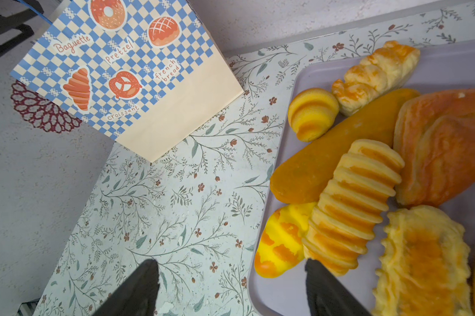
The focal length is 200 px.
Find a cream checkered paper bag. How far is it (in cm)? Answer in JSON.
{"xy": [127, 63], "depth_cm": 34.9}
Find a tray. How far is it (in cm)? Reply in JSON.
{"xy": [473, 208], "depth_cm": 21.2}
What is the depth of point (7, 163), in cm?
50.5
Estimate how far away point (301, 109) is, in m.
0.284
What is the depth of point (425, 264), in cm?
18.2
